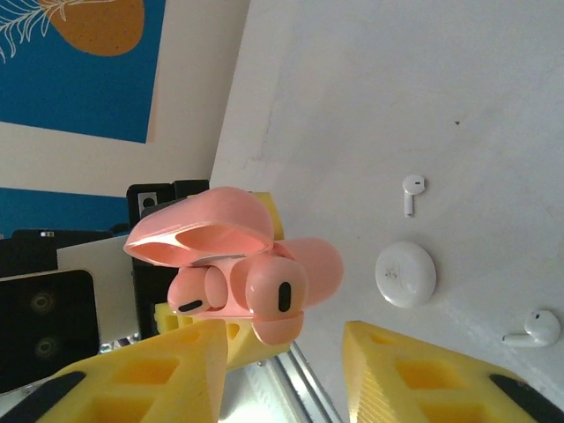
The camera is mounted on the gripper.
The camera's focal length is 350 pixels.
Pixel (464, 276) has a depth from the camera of 0.232 meters.
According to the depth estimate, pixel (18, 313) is 0.138 meters from the camera.
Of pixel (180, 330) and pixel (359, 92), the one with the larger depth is pixel (359, 92).
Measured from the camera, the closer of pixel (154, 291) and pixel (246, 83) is pixel (154, 291).
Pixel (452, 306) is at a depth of 0.238 meters.
